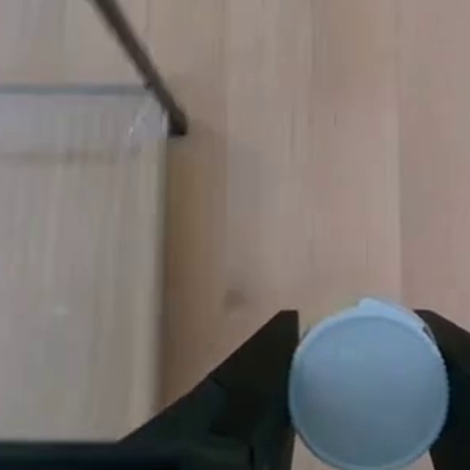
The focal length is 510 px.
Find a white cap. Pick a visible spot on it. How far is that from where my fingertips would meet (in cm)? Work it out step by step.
Where the fingertips would meet: at (354, 329), depth ≈ 10.9 cm
White cap: at (370, 378), depth ≈ 8.2 cm
Ahead = object depth − fingertip depth = 8.2 − 10.9 = -2.7 cm
Right of the fingertips ≈ 0.0 cm
Down from the fingertips ≈ 0.3 cm
Distance = √(ahead² + right² + down²) = √((-2.7)² + 0.0² + 0.3²) = 2.7 cm
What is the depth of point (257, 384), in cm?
7.1
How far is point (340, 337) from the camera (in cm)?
8.3
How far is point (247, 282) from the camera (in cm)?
27.6
